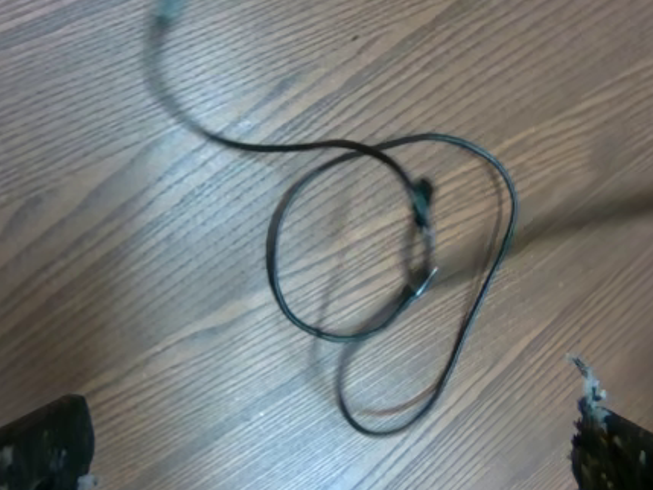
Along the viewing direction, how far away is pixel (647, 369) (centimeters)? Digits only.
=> 48.6
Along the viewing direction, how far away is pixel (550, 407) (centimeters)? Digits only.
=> 44.8
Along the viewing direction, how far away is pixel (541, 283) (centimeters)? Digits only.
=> 43.6
